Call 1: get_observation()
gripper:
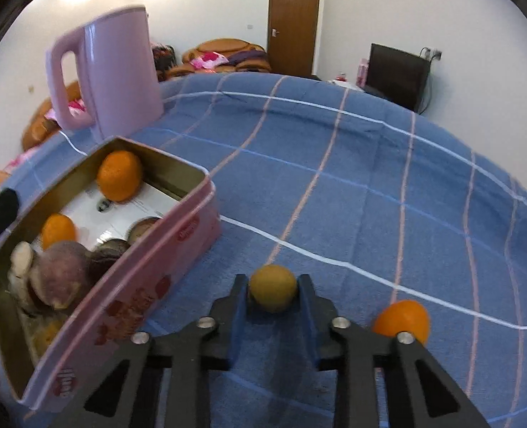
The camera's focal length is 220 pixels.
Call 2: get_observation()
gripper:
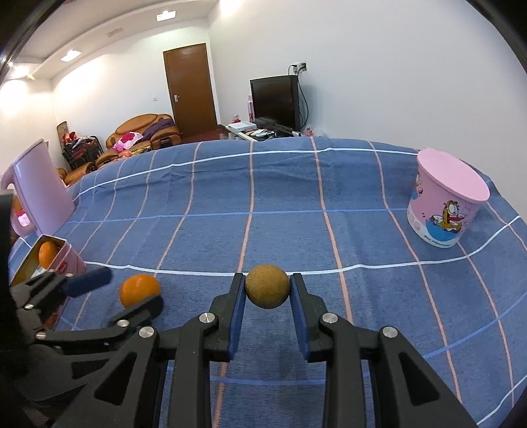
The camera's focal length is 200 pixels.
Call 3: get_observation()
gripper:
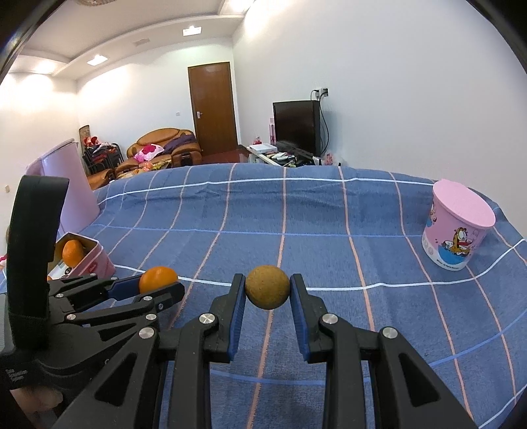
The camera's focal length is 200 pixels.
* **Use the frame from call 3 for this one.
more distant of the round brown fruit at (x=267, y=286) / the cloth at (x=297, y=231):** the cloth
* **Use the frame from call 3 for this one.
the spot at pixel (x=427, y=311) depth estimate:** 14 cm
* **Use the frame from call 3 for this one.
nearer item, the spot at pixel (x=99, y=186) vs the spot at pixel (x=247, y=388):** the spot at pixel (x=247, y=388)
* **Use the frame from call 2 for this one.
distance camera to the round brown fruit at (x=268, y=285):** 10 cm
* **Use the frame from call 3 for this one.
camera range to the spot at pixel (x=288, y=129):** 170 cm
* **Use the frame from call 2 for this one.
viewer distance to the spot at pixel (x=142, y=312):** 11 cm
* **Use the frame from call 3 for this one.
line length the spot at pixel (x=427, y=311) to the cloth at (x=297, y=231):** 19 cm
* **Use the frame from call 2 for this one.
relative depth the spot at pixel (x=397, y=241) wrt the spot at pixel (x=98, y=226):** -8 cm
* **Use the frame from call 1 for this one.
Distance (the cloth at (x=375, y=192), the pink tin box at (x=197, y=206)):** 16 cm
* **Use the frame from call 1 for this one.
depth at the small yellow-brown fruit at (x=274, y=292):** 10 cm
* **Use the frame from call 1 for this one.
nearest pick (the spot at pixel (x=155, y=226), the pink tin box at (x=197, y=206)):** the spot at pixel (x=155, y=226)
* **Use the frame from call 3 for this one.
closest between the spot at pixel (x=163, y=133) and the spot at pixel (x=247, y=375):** the spot at pixel (x=247, y=375)
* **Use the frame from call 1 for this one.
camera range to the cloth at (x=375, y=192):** 19 cm
